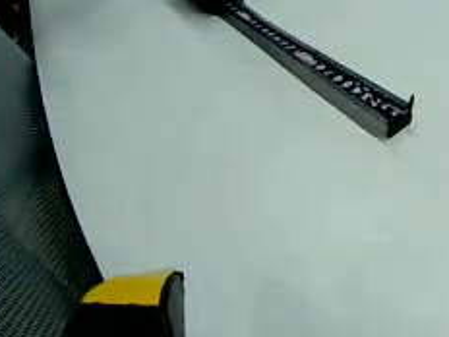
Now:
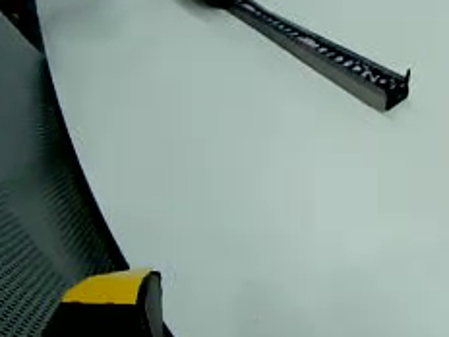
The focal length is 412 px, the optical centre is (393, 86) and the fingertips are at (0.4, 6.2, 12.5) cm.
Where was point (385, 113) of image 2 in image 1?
[385, 141]
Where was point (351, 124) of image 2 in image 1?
[349, 152]
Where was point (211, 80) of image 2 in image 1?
[202, 96]
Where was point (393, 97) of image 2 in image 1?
[395, 125]
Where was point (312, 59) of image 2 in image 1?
[310, 77]
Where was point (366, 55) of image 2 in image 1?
[367, 75]
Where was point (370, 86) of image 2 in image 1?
[371, 111]
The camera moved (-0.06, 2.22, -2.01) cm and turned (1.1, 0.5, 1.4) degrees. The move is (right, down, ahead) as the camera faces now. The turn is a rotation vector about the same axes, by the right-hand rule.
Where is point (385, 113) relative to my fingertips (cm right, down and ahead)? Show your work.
Same point in image 1: (385, 141)
Lens distortion: small
With the camera's turn undone = (385, 141) rotated by (-1.1, -0.5, -1.4) degrees = (383, 149)
Parallax in y = 149 - 113 = 36 px
Pixels from centre = 149 - 86 = 63 px
Depth = (focal length × move down - pixels from centre × move ahead) / parallax = (412 × 2.22 - 63 × (-2.01)) / 36 = (914.64 - (-126.63)) / 36 = 1041.27 / 36 = 28.9 cm
Right of the camera = (x - centre x) × depth / focal length = (385 - 393) × 28.9 / 412 = -0.6 cm
Down from the camera = (y - centre y) × depth / focal length = (113 - 86) × 28.9 / 412 = 1.9 cm
From the fingertips = (right, down, depth) - fingertips = (-0.6, 1.9, 28.9) - (0.4, 6.2, 12.5) = (-1.0, -4.3, 16.4) cm
Would the fingertips close on that exact spot? no
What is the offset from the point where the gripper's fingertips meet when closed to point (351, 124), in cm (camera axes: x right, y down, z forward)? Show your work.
Same point in image 1: (349, 152)
Lens distortion: small
With the camera's turn undone = (349, 152) rotated by (-1.1, -0.5, -1.4) degrees = (347, 161)
Parallax in y = 161 - 124 = 37 px
Pixels from centre = 161 - 86 = 75 px
Depth = (focal length × move down - pixels from centre × move ahead) / parallax = (412 × 2.22 - 75 × (-2.01)) / 37 = (914.64 - (-150.75)) / 37 = 1065.39 / 37 = 28.8 cm
Right of the camera = (x - centre x) × depth / focal length = (351 - 393) × 28.8 / 412 = -2.9 cm
Down from the camera = (y - centre y) × depth / focal length = (124 - 86) × 28.8 / 412 = 2.7 cm
From the fingertips = (right, down, depth) - fingertips = (-2.9, 2.7, 28.8) - (0.4, 6.2, 12.5) = (-3.3, -3.5, 16.3) cm
Would the fingertips close on that exact spot? no
